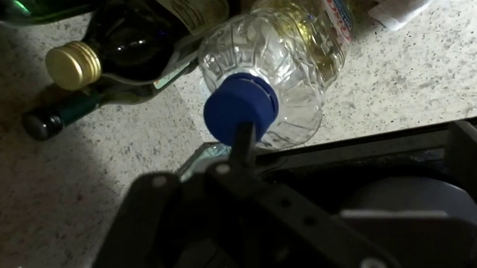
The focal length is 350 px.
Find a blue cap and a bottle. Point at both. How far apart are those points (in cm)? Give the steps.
Blue cap: at (242, 102), depth ≈ 20.1 cm
Bottle: at (148, 24), depth ≈ 32.5 cm
Offset in the image plane ≈ 12.2 cm
Depth offset = 32.5 - 20.1 = 12.4 cm
Total distance = sqrt(offset in the image plane^2 + depth offset^2) = sqrt(12.2^2 + 12.4^2) = 17.4 cm
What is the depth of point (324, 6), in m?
0.34
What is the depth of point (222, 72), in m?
0.23
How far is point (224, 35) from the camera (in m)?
0.23
